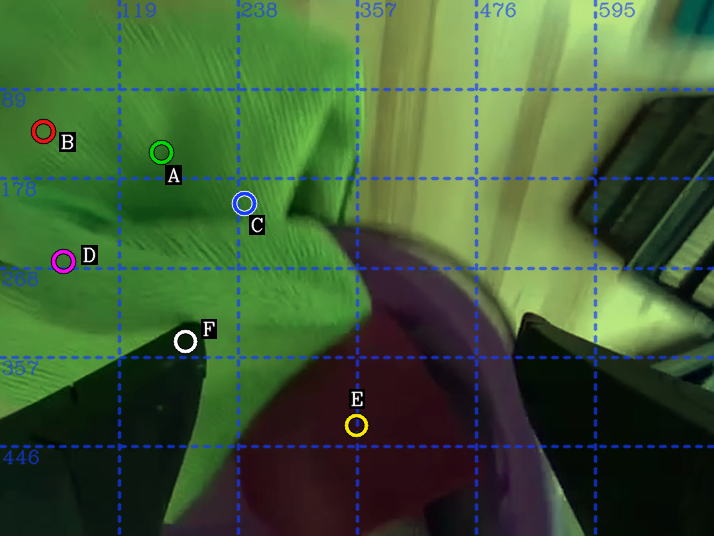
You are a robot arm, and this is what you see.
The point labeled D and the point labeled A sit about 3 centimetres from each other.
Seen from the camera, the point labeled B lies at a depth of 10 centimetres.
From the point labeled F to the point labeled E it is 10 centimetres.
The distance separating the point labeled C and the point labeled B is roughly 5 centimetres.
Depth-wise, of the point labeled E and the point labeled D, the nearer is the point labeled D.
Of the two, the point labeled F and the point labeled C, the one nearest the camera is the point labeled F.
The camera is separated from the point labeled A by 11 centimetres.
